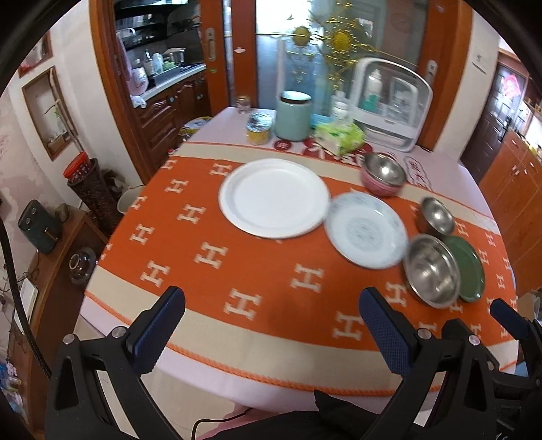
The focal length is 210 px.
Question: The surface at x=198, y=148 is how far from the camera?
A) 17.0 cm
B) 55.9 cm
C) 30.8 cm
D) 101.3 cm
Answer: B

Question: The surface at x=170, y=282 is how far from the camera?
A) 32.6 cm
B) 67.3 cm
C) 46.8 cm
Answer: A

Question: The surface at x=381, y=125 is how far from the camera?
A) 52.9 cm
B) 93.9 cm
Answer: A

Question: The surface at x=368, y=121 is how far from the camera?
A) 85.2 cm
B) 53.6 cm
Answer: B

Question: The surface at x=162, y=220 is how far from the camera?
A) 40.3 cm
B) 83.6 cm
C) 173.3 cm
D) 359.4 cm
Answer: A

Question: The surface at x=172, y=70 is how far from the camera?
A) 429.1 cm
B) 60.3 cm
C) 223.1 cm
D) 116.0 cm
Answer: D

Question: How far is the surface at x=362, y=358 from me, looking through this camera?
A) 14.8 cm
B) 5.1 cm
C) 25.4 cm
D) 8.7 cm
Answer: C

